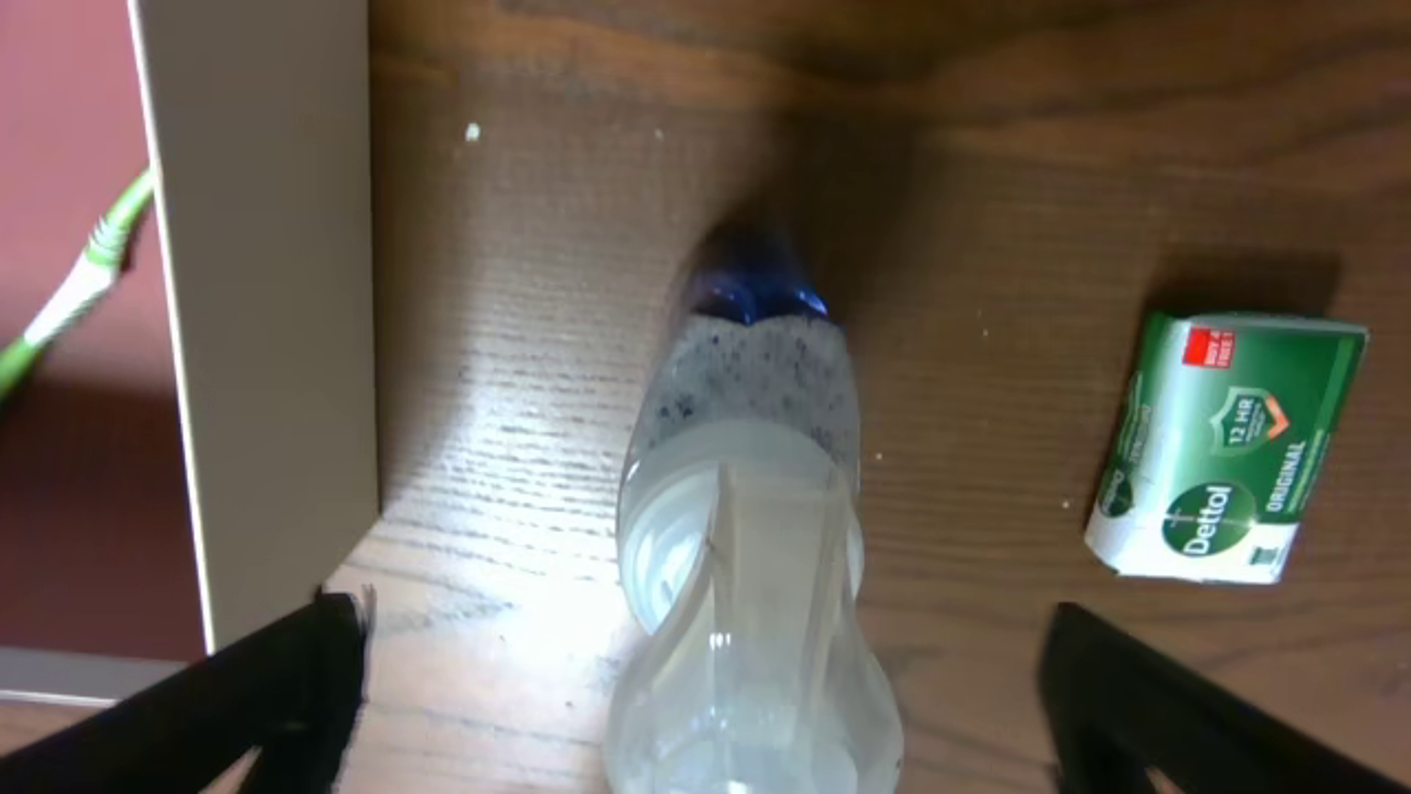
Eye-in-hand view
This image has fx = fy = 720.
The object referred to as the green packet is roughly nine centimetres long.
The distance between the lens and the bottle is seven centimetres.
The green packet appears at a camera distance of twenty-one centimetres.
